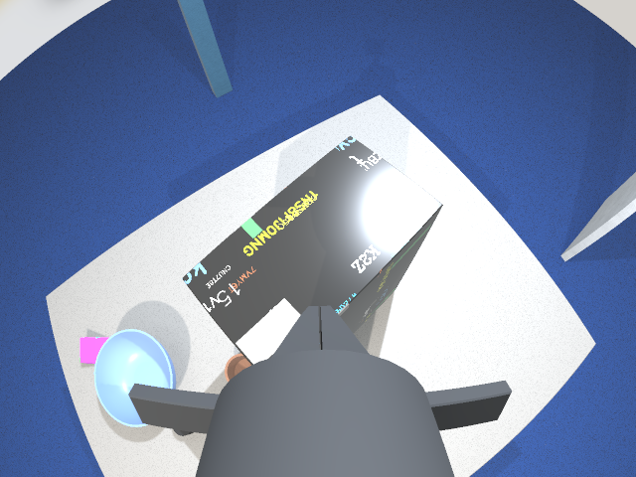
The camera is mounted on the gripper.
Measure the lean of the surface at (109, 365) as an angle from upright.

approximately 27 deg

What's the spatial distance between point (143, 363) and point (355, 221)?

approximately 15.0 inches

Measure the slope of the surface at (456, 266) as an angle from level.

approximately 0 deg

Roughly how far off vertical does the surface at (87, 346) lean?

approximately 71 deg

